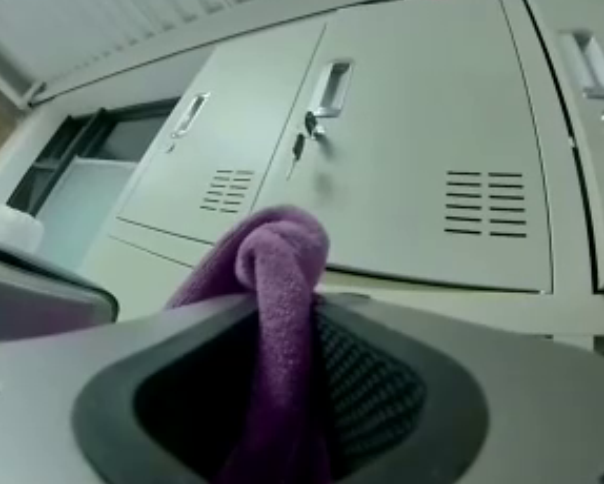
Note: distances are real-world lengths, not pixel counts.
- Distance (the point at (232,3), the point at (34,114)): 328.6 cm
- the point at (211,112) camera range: 48.8 cm
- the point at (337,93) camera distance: 35.0 cm
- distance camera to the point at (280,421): 10.1 cm
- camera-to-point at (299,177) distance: 32.5 cm
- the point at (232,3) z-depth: 148.6 cm
